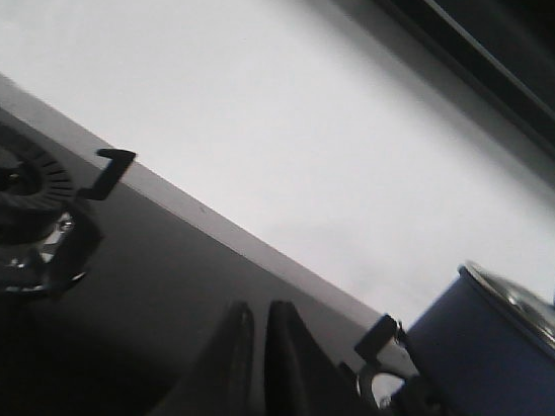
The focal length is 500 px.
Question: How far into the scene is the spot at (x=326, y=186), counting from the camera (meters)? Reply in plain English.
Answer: It's roughly 0.628 m from the lens.

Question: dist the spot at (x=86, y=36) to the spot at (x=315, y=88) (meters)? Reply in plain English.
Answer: 0.255 m or so.

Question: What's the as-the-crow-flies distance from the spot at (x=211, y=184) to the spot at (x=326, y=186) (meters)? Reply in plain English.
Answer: About 0.145 m apart.

